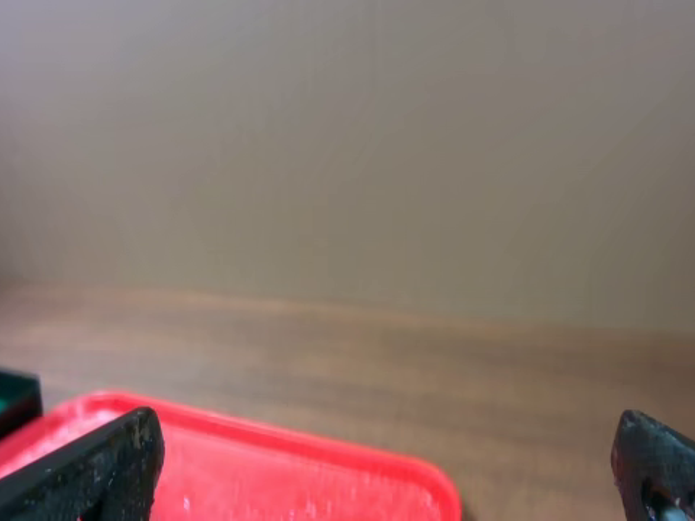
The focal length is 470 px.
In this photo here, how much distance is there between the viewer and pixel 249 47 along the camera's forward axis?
619mm

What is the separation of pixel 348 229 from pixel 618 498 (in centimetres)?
44.2

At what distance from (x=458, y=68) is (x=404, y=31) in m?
0.077

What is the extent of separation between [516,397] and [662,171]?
0.301 metres

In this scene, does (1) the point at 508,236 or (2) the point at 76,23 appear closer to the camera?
(1) the point at 508,236

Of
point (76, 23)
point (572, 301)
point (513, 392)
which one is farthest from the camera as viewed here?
point (76, 23)

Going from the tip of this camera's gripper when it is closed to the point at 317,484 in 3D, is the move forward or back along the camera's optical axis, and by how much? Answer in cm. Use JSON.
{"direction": "forward", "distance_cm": 28.3}

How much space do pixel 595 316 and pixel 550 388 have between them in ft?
0.536

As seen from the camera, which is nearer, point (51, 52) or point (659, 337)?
point (659, 337)

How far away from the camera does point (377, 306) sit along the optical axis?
26.93 inches

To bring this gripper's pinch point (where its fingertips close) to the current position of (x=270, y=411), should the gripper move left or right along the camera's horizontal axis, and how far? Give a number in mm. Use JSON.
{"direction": "left", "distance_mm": 84}

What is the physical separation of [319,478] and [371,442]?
2.36 inches

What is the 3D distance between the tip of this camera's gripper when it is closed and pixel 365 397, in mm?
405

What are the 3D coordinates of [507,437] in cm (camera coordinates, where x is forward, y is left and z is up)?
(40.9, -14.3, -15.9)

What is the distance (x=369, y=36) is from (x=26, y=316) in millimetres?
664

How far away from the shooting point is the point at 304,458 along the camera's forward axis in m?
0.405

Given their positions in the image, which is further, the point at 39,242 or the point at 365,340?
the point at 39,242

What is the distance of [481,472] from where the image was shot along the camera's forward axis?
37.4cm

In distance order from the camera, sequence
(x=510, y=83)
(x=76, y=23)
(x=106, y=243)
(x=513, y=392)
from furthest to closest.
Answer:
(x=106, y=243) > (x=76, y=23) > (x=510, y=83) > (x=513, y=392)

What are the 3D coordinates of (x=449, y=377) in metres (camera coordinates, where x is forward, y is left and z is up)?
(0.504, -0.112, -0.127)

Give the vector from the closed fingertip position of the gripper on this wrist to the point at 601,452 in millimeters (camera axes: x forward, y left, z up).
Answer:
(285, -208, -129)

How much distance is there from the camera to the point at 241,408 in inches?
19.20

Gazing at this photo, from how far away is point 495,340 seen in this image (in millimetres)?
568

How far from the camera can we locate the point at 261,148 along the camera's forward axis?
0.664m

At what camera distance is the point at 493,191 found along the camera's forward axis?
0.569m

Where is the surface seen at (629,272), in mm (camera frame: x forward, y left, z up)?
(541, -342, -15)

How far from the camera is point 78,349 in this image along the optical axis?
64.4 cm
